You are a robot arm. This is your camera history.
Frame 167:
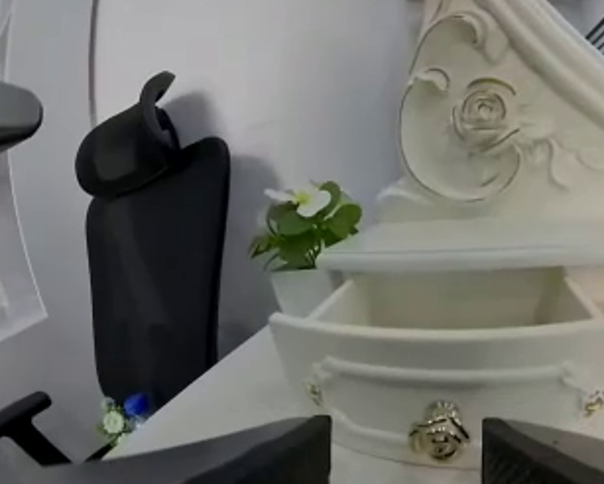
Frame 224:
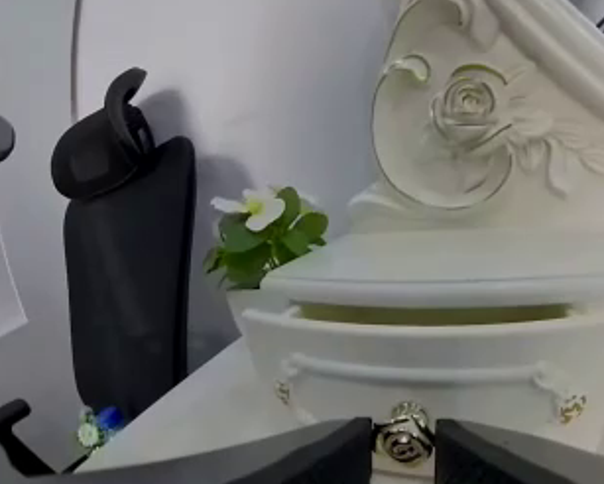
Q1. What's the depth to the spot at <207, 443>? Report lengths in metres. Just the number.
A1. 0.173

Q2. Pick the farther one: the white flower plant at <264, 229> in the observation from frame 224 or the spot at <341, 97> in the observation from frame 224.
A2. spot at <341, 97> in the observation from frame 224

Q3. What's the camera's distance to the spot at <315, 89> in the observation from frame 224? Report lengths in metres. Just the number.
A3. 0.365

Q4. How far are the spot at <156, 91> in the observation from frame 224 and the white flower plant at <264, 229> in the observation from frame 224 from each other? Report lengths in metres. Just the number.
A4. 0.497

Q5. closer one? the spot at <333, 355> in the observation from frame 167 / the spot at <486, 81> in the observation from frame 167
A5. spot at <333, 355> in the observation from frame 167

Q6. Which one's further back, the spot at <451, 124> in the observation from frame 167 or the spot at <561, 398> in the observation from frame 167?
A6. spot at <451, 124> in the observation from frame 167

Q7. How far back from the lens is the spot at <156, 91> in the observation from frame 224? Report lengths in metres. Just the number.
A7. 0.543

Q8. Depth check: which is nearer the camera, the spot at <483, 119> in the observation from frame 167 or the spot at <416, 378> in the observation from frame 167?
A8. spot at <416, 378> in the observation from frame 167

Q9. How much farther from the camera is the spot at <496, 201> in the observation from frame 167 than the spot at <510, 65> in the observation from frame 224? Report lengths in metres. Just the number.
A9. 0.061

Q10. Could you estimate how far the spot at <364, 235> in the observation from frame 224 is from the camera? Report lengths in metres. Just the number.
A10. 0.262

